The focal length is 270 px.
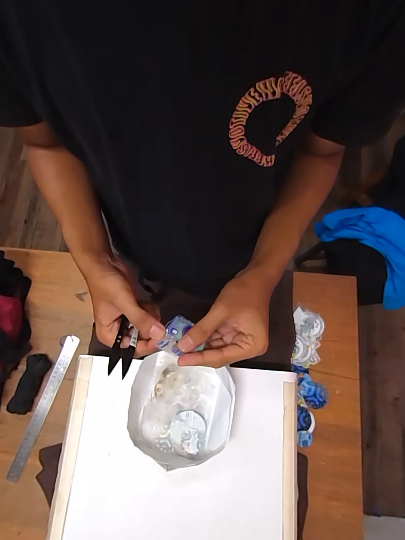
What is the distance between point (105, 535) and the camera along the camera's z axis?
0.43 metres

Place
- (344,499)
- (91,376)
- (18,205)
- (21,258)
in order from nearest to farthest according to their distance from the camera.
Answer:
(91,376) → (344,499) → (21,258) → (18,205)

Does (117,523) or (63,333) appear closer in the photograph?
(117,523)

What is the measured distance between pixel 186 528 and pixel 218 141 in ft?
2.07

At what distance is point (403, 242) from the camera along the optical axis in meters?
0.83

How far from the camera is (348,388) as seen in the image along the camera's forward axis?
63.6 centimetres

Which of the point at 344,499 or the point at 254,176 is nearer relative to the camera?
the point at 254,176

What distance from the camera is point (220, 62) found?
399 mm

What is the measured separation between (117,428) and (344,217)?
2.923 ft

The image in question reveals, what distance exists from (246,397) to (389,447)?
1381 mm

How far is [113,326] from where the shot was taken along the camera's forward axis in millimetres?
326

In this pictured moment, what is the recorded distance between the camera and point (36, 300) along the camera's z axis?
26.47 inches

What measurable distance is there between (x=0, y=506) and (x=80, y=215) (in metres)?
0.67

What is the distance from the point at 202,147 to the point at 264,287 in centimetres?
26.2

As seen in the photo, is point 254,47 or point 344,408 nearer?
point 254,47

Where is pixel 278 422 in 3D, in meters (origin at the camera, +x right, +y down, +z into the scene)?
(0.133, 0.267, 0.475)

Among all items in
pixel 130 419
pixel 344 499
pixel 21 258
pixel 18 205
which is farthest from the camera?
pixel 18 205

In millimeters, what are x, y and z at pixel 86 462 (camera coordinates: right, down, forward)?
(-194, 322, 452)

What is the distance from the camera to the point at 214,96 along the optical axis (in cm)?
42.0

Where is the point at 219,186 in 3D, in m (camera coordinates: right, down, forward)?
(0.027, -0.137, 0.450)

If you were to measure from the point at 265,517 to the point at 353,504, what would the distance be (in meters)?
0.28

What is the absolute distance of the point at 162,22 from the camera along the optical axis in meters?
0.38

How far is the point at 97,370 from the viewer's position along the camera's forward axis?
491mm
